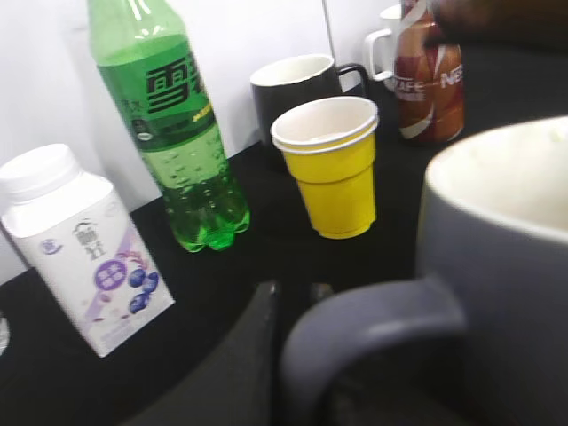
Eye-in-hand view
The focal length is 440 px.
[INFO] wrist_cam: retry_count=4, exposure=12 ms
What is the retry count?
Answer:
4
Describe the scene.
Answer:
Several drink containers stand on a dark surface in front of a pale background, including a green soda bottle, a white yogurt-style bottle, a yellow cup, a black mug and a brown Nescafe container. A large, blurry white or gray cup with a handle fills the right foreground. The view is tilted.
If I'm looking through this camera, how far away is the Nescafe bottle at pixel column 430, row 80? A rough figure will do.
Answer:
371 millimetres.
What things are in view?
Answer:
A white bottle with a fruit label, a green soda bottle, a yellow cup, a black mug, a brown Nescafe container and pale cups with handles are in view.
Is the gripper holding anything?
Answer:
Can't tell; no clear grip is visible.
